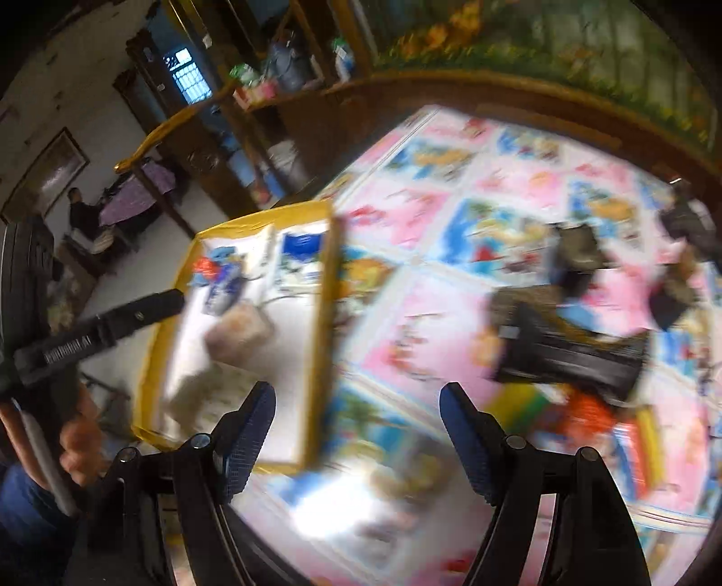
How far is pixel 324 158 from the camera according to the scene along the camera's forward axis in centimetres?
156.1

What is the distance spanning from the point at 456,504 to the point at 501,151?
0.52 metres

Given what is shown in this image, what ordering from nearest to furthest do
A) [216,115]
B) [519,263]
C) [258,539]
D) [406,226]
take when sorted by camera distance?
[258,539] → [519,263] → [406,226] → [216,115]

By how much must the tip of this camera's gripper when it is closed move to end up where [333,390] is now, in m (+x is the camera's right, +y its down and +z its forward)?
(-0.023, 0.038, 0.125)

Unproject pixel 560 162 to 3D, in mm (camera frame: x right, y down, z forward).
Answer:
(362, -266, 339)

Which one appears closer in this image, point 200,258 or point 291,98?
point 200,258

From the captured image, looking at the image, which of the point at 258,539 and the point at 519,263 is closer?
the point at 258,539

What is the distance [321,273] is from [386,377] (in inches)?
4.72

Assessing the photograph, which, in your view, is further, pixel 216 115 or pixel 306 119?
pixel 216 115

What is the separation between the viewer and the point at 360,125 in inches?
51.48

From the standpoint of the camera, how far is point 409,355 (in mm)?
252

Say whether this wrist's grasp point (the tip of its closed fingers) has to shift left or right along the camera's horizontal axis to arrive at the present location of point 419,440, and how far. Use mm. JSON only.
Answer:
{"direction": "right", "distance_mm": 51}

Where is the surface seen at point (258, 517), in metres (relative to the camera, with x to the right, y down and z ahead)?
(-0.094, 0.198, 0.199)

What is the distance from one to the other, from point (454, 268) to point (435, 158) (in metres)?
0.25

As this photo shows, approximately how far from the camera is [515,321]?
18.8 centimetres

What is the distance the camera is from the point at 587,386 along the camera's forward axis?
0.15 m

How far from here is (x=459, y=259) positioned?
0.959ft

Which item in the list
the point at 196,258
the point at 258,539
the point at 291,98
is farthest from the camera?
the point at 291,98

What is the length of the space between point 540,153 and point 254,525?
679 mm

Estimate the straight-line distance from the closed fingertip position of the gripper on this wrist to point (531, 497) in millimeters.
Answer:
92

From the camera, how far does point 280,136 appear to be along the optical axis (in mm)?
1810

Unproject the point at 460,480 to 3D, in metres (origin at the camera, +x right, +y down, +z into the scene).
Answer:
(0.083, 0.135, 0.180)

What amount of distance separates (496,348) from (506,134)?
0.47 meters

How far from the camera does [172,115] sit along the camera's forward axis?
7.200 feet

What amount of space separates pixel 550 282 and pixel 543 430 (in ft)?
0.48

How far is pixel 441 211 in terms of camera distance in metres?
0.34

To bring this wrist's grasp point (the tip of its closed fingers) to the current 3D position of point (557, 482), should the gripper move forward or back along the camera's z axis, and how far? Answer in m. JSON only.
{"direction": "back", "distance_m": 0.075}
